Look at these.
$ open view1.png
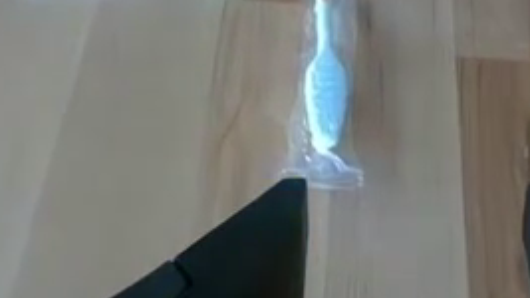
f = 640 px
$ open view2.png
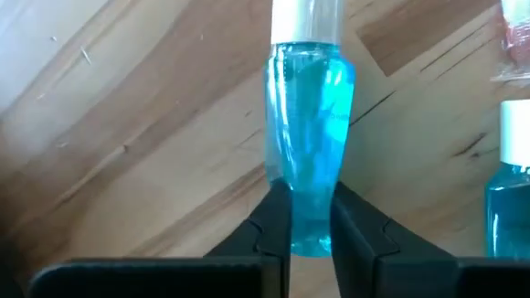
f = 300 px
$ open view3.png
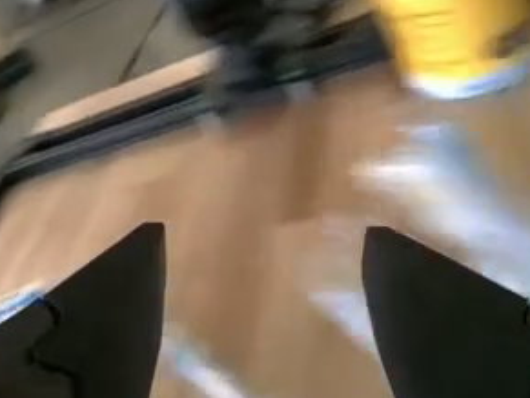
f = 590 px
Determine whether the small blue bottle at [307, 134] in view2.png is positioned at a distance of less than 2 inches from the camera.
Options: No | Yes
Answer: No
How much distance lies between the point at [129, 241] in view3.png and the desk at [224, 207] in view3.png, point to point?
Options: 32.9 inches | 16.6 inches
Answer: 16.6 inches
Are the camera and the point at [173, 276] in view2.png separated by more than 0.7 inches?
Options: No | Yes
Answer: Yes
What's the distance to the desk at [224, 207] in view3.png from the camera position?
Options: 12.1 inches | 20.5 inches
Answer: 20.5 inches
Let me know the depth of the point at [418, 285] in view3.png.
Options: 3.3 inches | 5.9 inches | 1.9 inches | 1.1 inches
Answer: 3.3 inches
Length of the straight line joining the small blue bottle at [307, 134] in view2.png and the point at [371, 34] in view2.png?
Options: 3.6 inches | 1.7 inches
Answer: 1.7 inches
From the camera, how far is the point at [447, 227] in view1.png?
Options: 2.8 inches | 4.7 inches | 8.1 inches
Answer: 8.1 inches
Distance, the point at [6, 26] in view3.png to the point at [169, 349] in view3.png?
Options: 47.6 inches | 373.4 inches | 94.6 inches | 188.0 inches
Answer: 188.0 inches
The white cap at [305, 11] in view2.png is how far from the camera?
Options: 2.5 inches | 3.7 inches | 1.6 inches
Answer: 3.7 inches
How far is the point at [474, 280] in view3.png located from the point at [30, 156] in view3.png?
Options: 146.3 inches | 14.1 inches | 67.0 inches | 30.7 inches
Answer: 30.7 inches
